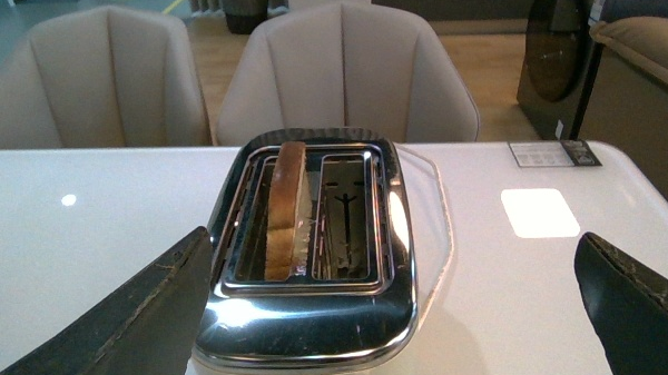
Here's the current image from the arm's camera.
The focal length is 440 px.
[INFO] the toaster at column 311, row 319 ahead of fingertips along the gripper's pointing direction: 101 millimetres
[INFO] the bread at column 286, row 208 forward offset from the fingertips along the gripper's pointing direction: 168 millimetres
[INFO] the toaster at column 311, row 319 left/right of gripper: left
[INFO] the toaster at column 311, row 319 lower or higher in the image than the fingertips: lower
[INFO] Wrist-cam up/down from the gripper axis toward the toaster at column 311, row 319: down
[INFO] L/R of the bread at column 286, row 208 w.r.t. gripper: left
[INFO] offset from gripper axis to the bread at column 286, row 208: 57 millimetres left / 122 millimetres down
